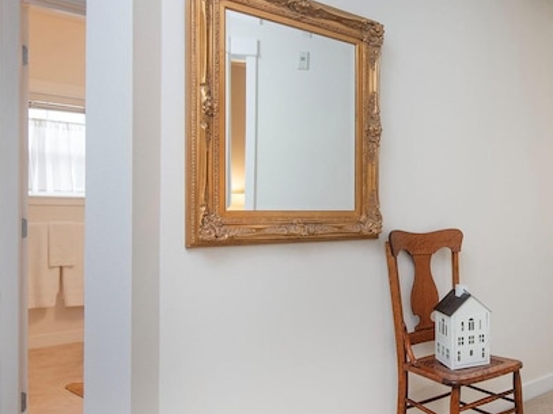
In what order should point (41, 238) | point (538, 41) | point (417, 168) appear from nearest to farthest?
point (417, 168)
point (538, 41)
point (41, 238)

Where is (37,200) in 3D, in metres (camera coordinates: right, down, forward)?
(-1.95, -0.05, 4.51)

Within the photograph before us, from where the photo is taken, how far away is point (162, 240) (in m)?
1.68

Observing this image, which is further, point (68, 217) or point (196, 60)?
point (68, 217)

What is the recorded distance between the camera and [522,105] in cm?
299

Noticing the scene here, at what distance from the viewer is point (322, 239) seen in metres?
2.04

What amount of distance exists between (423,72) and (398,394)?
4.93 ft

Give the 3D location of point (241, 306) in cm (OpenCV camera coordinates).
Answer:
(-12, 35, 184)

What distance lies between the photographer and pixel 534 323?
3.00 m

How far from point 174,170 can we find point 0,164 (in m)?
1.14

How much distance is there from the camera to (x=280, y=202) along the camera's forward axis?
6.34 feet

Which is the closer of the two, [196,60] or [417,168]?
[196,60]

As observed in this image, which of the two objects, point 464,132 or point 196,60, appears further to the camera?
point 464,132

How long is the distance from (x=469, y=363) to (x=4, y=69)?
2394 mm

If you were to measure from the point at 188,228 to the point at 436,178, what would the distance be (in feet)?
4.44

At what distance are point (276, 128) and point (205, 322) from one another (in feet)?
2.42

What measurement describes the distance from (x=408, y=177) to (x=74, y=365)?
2924 millimetres

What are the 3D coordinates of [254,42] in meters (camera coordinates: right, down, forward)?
(-0.07, -0.58, 1.88)

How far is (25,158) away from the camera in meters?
2.58

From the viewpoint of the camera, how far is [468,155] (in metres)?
2.67

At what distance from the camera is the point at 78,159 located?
475 centimetres

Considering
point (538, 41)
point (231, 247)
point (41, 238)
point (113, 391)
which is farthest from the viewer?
point (41, 238)

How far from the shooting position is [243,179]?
184cm
